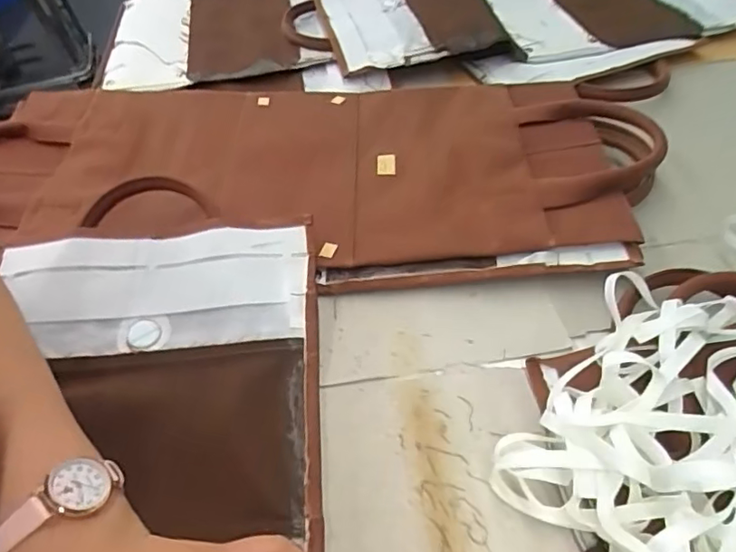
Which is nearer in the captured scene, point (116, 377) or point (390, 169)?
point (116, 377)

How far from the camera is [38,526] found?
0.254 meters

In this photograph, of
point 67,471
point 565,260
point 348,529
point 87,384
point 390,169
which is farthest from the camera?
point 390,169

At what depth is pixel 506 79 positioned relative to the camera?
0.580 m

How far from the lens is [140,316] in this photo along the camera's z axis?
387 mm

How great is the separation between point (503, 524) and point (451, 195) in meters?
0.242

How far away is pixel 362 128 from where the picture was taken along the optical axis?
52.0cm

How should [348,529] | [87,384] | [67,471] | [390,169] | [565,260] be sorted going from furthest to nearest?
[390,169]
[565,260]
[87,384]
[348,529]
[67,471]

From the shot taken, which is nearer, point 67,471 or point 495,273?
point 67,471

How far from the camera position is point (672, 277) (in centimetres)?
38.2

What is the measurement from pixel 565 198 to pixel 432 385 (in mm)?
185

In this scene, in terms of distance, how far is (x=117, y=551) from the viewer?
0.260 metres

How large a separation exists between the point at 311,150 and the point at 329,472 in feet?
0.944

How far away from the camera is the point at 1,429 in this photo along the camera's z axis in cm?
28.6

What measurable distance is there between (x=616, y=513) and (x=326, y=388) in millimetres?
178

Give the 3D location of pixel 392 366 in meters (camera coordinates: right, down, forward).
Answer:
(0.016, 0.060, 0.373)

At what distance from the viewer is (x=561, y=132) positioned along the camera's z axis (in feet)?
1.605

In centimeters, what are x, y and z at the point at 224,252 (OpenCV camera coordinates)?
(-10.3, -1.7, 40.6)

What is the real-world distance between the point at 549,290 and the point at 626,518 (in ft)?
0.541

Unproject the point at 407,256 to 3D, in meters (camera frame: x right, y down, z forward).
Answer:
(0.029, -0.014, 0.409)

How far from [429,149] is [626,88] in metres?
0.214

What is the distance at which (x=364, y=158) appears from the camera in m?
0.487

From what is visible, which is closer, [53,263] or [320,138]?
[53,263]
